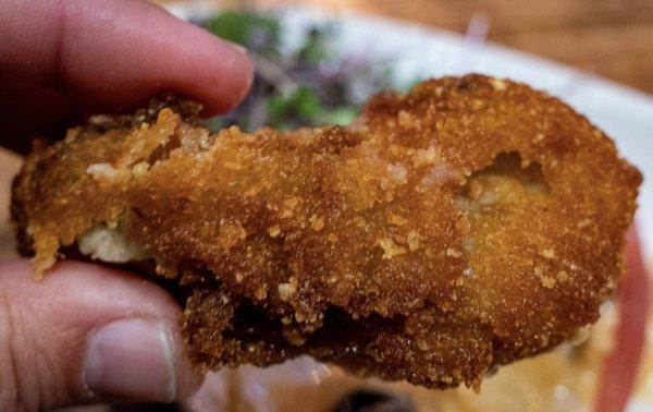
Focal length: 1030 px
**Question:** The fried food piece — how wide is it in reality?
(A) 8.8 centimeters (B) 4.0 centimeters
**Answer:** B

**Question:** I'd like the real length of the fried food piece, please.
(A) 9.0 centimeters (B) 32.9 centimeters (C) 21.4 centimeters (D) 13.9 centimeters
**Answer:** A

